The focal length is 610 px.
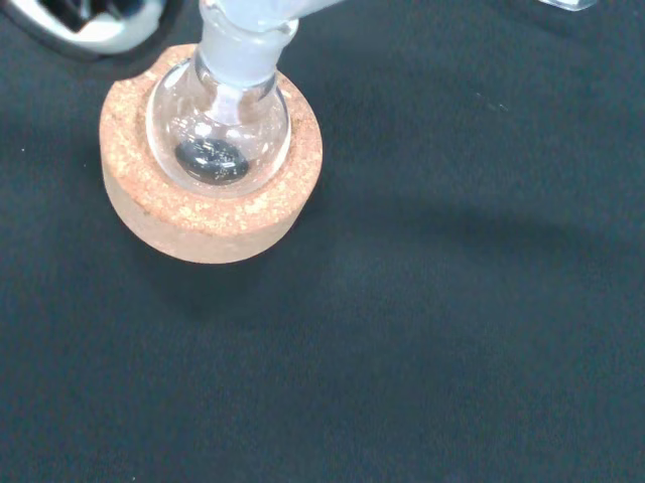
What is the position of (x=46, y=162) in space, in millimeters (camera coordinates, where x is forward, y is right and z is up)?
(227, -102, 29)

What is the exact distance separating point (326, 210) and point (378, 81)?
0.07 m

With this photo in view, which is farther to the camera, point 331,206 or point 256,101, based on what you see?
point 331,206

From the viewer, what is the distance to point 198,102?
0.639ft

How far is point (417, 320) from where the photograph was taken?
0.811ft

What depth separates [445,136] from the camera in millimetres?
287

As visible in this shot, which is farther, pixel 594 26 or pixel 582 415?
pixel 594 26

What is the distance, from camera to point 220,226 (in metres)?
0.21

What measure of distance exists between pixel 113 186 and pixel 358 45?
141 mm

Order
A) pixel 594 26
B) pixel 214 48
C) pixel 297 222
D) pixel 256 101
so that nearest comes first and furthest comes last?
pixel 214 48, pixel 256 101, pixel 297 222, pixel 594 26

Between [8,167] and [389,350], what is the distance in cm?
15.5

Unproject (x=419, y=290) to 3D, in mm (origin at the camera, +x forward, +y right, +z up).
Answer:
(253, 39, -20)

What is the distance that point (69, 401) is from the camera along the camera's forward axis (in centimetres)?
20.0

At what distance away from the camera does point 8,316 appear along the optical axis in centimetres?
20.4

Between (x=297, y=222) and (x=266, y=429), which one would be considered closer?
(x=266, y=429)

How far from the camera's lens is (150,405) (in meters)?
0.21

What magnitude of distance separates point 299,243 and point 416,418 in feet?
0.26

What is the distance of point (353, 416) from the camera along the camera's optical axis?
8.87 inches

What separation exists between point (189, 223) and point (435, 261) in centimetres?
10.8

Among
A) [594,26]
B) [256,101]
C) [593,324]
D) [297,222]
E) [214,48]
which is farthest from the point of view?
[594,26]

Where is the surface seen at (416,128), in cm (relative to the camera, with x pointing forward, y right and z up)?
(28.4, 4.2, 5.3)

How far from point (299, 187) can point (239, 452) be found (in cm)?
9.4

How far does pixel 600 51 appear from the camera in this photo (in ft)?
1.12
